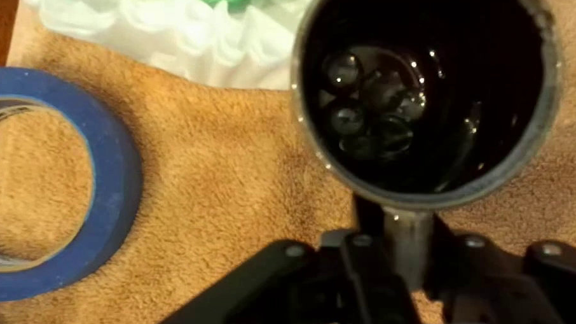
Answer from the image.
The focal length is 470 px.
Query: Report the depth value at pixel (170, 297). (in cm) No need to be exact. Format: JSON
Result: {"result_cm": 24}
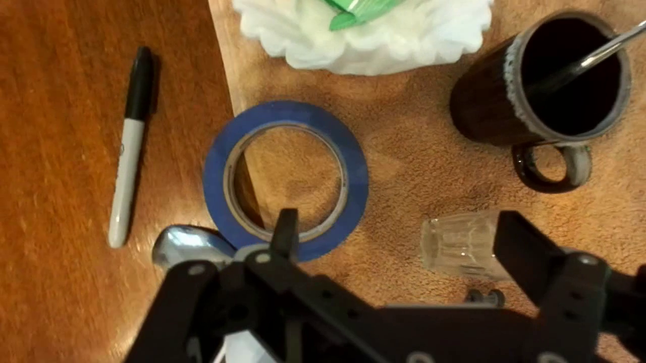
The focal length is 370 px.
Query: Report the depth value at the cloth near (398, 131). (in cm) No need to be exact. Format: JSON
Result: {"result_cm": 28}
